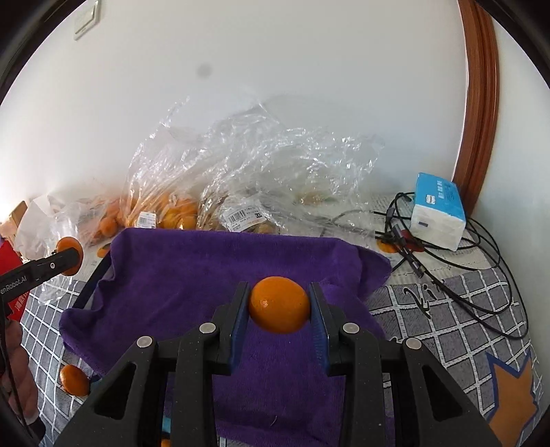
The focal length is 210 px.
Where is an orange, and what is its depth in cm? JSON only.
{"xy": [279, 304], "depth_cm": 10.0}
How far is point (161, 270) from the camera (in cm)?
25.4
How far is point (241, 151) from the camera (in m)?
0.31
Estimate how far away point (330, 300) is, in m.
0.18
